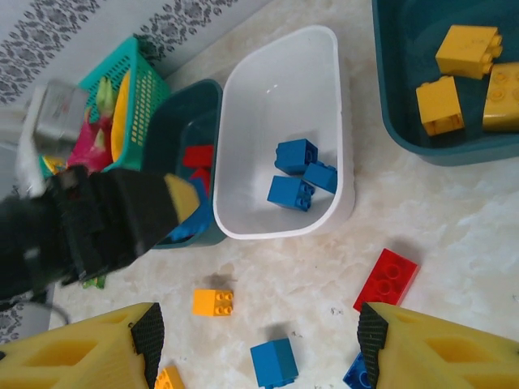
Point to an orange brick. (212, 302)
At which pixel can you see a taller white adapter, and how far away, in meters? No taller white adapter visible.
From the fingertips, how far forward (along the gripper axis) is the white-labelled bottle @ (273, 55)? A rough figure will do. Not visible.
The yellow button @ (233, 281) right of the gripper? Yellow button not visible.
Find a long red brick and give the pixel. (386, 280)
